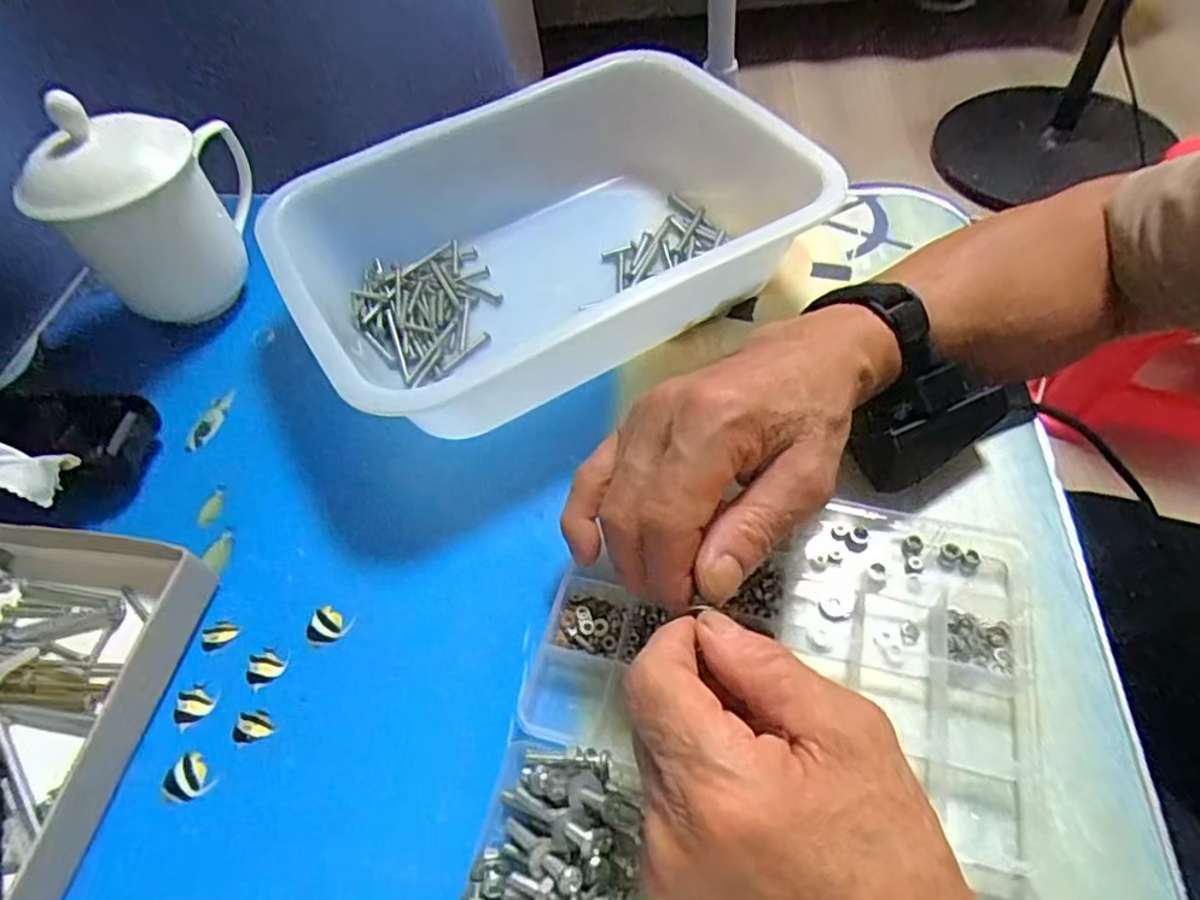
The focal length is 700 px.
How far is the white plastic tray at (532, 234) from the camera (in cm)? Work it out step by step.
Endpoints: (324, 374), (803, 133)
Real size: about 31.8 cm
Apparent size = sqrt((803 - 324)^2 + (374 - 133)^2) = 536 px
Distance = focal length * real size / apparent size = 700 * 31.8 / 536 = 41.5 cm
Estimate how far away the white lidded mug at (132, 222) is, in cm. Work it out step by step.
Endpoints: (13, 199), (252, 199)
Real size: about 14.3 cm
Apparent size = 252 - 13 = 239 px
Distance = focal length * real size / apparent size = 700 * 14.3 / 239 = 41.9 cm
